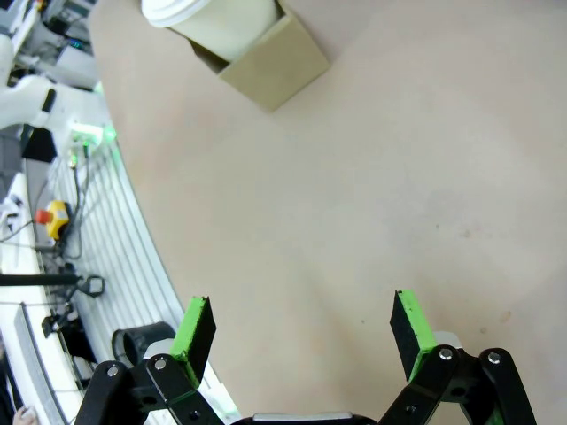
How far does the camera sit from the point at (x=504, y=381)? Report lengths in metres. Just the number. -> 0.071
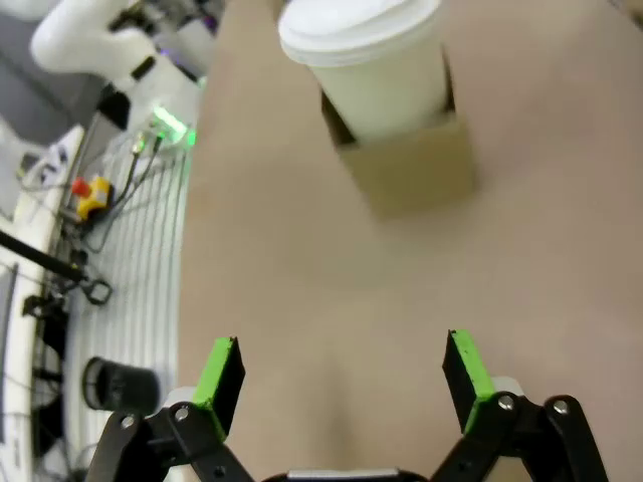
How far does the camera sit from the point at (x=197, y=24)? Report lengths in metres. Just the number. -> 1.811
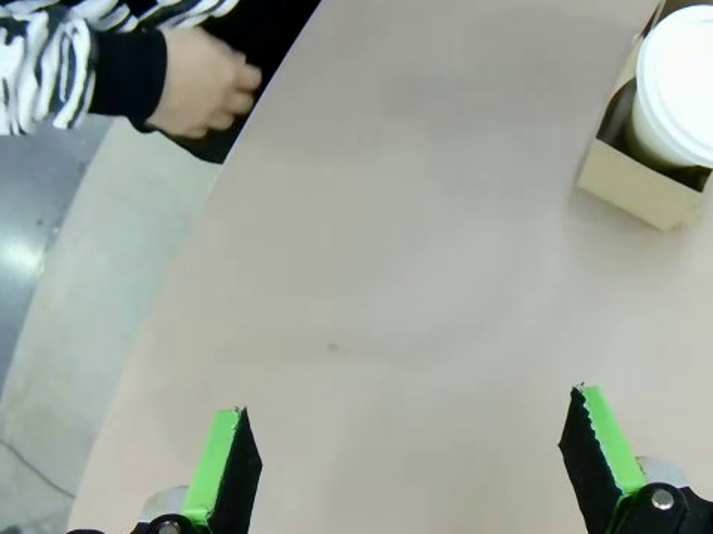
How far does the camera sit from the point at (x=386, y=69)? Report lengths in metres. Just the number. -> 0.466
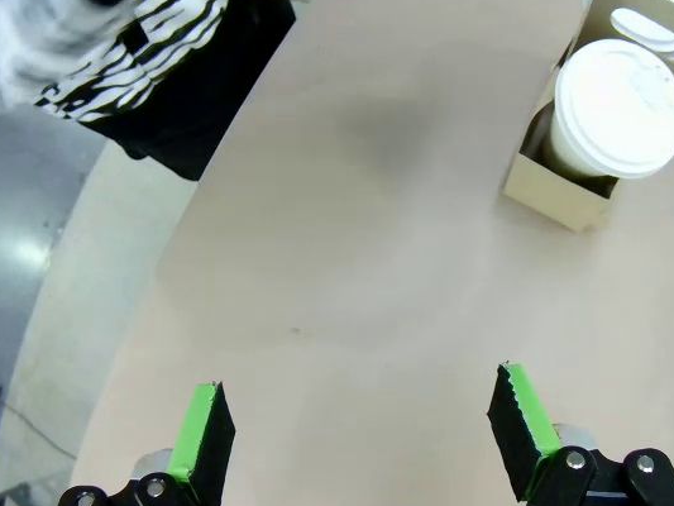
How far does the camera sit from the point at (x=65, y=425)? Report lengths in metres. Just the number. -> 1.444
